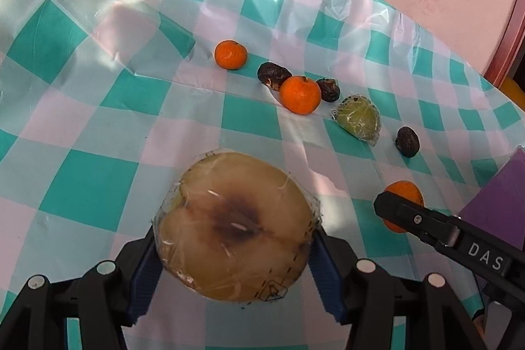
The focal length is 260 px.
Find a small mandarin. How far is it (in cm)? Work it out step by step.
Pixel: (230, 54)
Opposite edges: (213, 55), (247, 55)
Size in pixels = 247 - 213 = 34 px
Actual size ≈ 4.1 cm
Distance = focal length · actual size / size in pixels = 260 · 4.1 / 34 = 31.4 cm
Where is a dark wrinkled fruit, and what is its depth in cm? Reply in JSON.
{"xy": [273, 74], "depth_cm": 27.9}
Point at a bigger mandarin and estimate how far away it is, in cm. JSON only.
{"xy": [300, 94], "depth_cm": 25.4}
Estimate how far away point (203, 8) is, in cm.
31.7
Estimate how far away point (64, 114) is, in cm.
18.2
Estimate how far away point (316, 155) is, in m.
0.229
